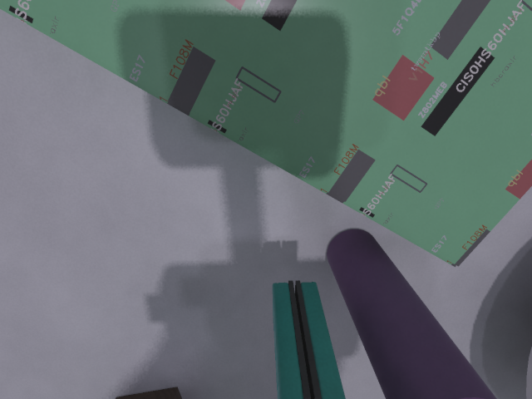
Input: With depth held fixed, what translation aligns the gripper with pixel column 98, row 124? (Unit: cm)
Output: Left: 6.9 cm, then up: 4.8 cm
Input: The gripper tips — how far from the cylinder at pixel column 398, row 326? (Unit: cm)
Output: 3.3 cm
Input: To have my jaws aim straight at pixel column 264, row 155, which way in my camera view: up or down?
Output: Up
Input: left or right of the jaws: pixel column 403, row 249
Output: Right
